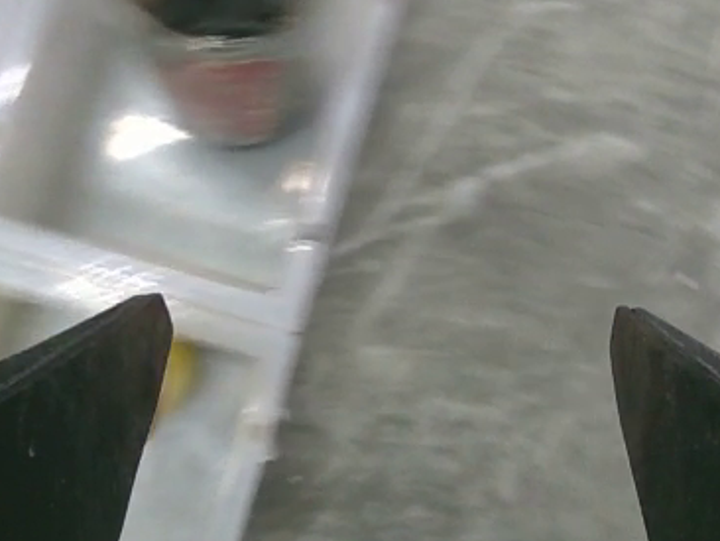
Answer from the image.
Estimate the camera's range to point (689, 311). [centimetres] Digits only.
36.9

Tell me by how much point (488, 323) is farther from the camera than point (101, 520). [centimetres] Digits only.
23.2

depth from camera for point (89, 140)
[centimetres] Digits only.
33.4

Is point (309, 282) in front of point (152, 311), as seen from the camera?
no

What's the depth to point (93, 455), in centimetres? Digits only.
12.0

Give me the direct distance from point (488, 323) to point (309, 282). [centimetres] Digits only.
11.9

